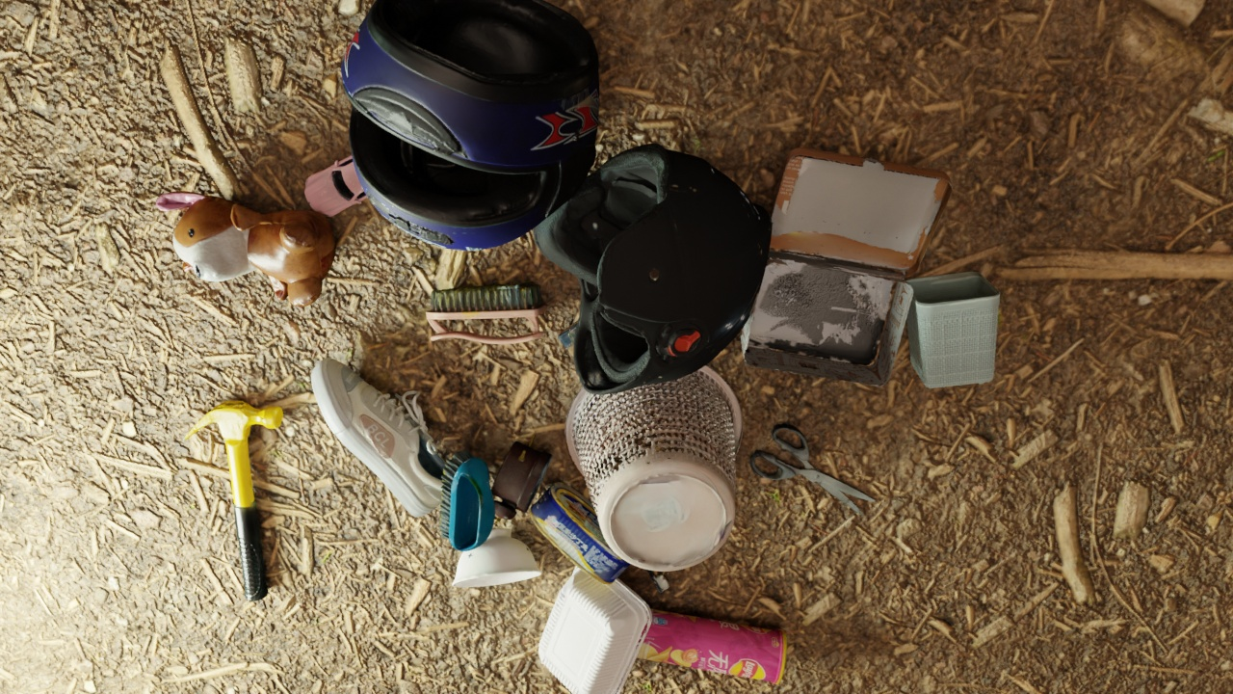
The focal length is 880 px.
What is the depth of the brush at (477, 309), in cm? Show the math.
Opposite edges: (425, 315), (542, 309)
Physical size across the line of sight: about 14.2 cm
Size in pixels = sqrt((542 - 425)^2 + (315 - 309)^2) = 117 px
Depth = focal length * physical size / size in pixels = 880 * 14.2 / 117 = 106.8 cm
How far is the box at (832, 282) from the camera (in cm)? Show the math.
Opposite edges: (871, 160), (819, 377)
Physical size across the line of sight: about 25.3 cm
Size in pixels = sqrt((871 - 819)^2 + (377 - 160)^2) = 223 px
Depth = focal length * physical size / size in pixels = 880 * 25.3 / 223 = 99.8 cm
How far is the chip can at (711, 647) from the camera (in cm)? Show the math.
Opposite edges: (646, 632), (784, 658)
Physical size across the line of sight: about 19.2 cm
Size in pixels = sqrt((784 - 646)^2 + (658 - 632)^2) = 140 px
Depth = focal length * physical size / size in pixels = 880 * 19.2 / 140 = 120.7 cm
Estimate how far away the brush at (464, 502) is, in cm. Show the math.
Opposite edges: (465, 452), (465, 551)
Physical size across the line of sight: about 12.4 cm
Size in pixels = 551 - 452 = 99 px
Depth = focal length * physical size / size in pixels = 880 * 12.4 / 99 = 110.2 cm
